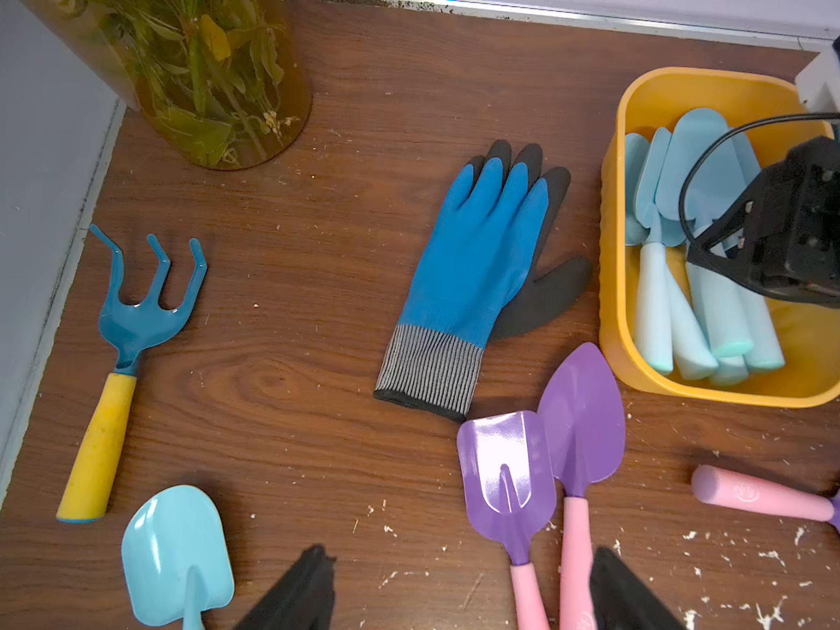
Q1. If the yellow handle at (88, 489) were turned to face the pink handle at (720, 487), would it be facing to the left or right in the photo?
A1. right

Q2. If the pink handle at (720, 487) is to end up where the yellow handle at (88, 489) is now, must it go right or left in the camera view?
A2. left

